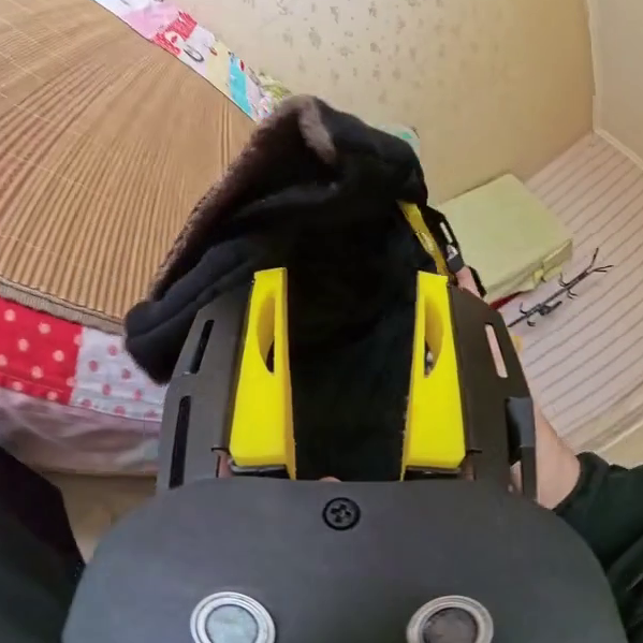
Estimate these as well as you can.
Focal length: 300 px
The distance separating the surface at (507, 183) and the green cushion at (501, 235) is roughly 0.60 m.
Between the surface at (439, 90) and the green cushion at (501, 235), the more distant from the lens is the green cushion at (501, 235).
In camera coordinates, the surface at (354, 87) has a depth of 1.58 m.
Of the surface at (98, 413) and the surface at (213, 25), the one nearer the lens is the surface at (98, 413).
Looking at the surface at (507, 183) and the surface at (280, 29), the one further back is the surface at (507, 183).
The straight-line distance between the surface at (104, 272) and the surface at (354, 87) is 1.99 m.
